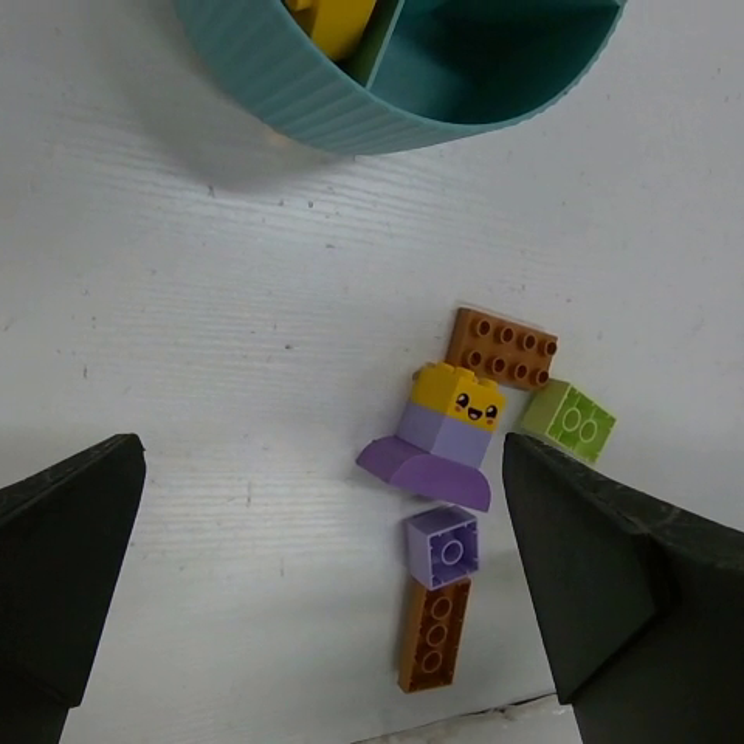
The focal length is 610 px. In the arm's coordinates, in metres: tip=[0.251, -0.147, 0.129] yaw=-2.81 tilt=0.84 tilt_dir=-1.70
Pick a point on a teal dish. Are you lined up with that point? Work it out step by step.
Teal dish: pixel (309, 109)
Spot straight below the gripper: (201, 379)
Offset right in the image ≈ 0.021 m
Offset up in the image ≈ 0.094 m
Image right, in the arm's axes = (cos(yaw), sin(yaw)) = (cos(-2.81), sin(-2.81)) = (-0.946, -0.326)
Image up, in the arm's axes = (-sin(yaw), cos(yaw)) = (0.326, -0.946)
Move = offset right · image right + offset up · image up = 0.021 · (-0.946, -0.326) + 0.094 · (0.326, -0.946) = (0.011, -0.096) m
New position = tip + move = (0.251, -0.147) + (0.011, -0.096) = (0.262, -0.243) m
Length of the move = √(0.011² + (-0.096)²) = 0.097 m
Lined up (within 0.02 m)? 0.097 ≥ 0.02, so no
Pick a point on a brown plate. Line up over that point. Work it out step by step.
Brown plate: pixel (504, 346)
Spot straight below the gripper: (201, 379)
Offset right in the image ≈ 0.156 m
Offset up in the image ≈ 0.008 m
Image right, in the arm's axes = (cos(yaw), sin(yaw)) = (cos(-2.81), sin(-2.81)) = (-0.946, -0.326)
Image up, in the arm's axes = (-sin(yaw), cos(yaw)) = (0.326, -0.946)
Move = offset right · image right + offset up · image up = 0.156 · (-0.946, -0.326) + 0.008 · (0.326, -0.946) = (-0.145, -0.058) m
New position = tip + move = (0.251, -0.147) + (-0.145, -0.058) = (0.106, -0.205) m
Length of the move = √((-0.145)² + (-0.058)²) = 0.156 m
Lined up before the move (within 0.02 m)? 0.156 ≥ 0.02, so no
